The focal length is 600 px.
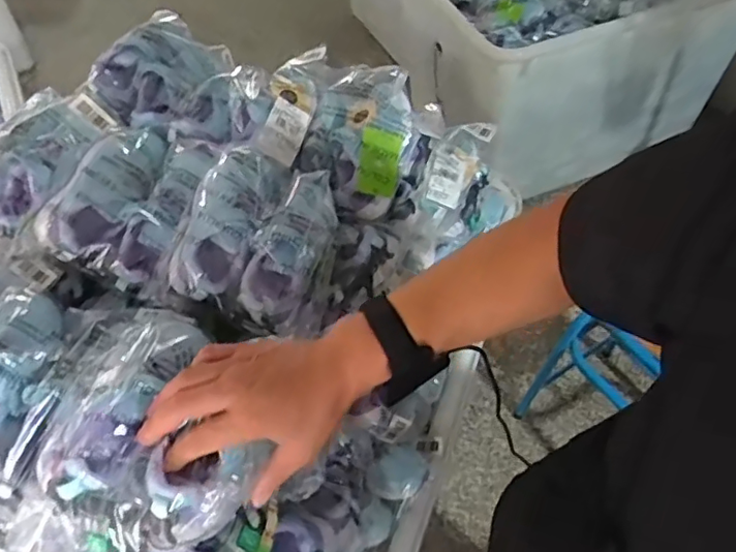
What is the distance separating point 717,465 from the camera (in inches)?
13.17

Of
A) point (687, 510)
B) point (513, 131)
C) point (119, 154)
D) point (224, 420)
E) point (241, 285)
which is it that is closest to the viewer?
point (687, 510)

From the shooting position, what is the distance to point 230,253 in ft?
2.06

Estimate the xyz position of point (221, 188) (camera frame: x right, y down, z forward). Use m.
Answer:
(-0.154, -0.093, 0.637)

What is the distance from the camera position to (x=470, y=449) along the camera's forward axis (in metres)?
1.52

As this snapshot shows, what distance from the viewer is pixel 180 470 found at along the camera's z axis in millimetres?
468

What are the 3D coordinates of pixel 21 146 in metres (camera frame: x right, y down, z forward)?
(-0.390, -0.146, 0.686)

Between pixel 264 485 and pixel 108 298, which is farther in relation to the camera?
pixel 108 298

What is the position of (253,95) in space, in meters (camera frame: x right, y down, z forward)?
(-0.135, -0.214, 0.712)

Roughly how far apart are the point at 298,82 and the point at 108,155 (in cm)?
24.8

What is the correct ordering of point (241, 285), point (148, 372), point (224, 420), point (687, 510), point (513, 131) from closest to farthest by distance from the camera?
1. point (687, 510)
2. point (224, 420)
3. point (148, 372)
4. point (241, 285)
5. point (513, 131)

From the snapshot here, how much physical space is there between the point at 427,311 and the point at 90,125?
49.0 cm

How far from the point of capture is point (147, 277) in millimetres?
654

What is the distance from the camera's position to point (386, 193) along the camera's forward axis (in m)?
0.70

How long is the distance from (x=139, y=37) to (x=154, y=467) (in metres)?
0.57

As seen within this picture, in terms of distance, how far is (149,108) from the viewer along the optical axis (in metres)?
0.75

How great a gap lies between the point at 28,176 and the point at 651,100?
195.3 cm

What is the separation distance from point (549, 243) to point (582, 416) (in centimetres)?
127.1

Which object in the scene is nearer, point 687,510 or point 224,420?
point 687,510

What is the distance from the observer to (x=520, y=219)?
1.573ft

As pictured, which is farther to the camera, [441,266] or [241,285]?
[241,285]

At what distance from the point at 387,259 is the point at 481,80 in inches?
40.28

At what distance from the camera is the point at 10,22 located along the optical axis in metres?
2.31
